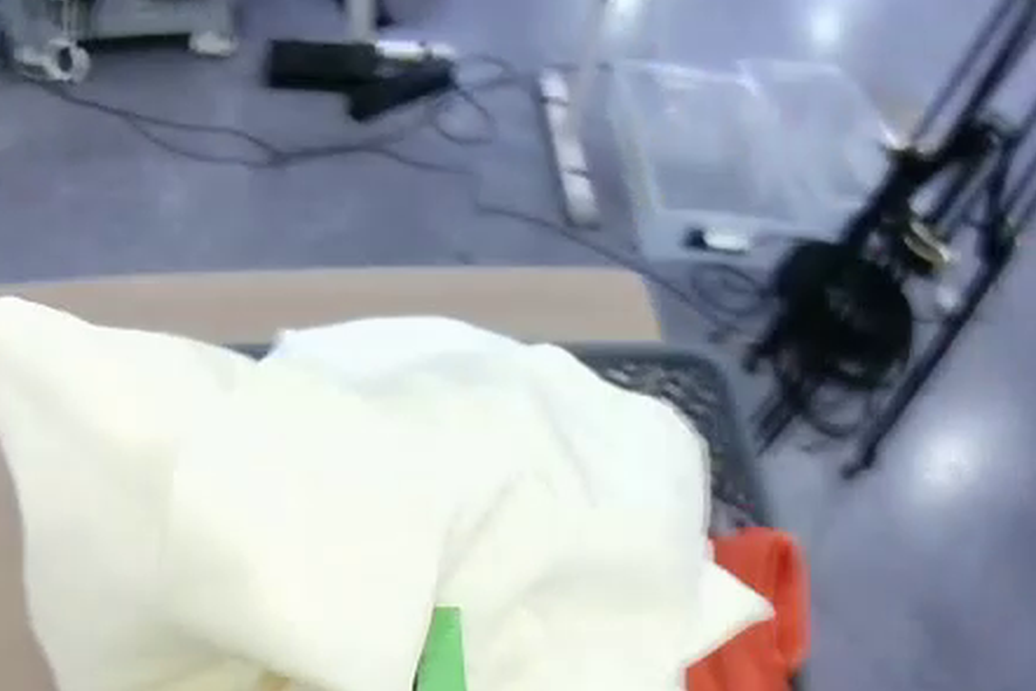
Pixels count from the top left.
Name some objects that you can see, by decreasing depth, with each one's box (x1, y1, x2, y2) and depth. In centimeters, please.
clear plastic bin: [612, 61, 888, 260]; 193.0 cm
black power adapter: [347, 59, 455, 122]; 191.1 cm

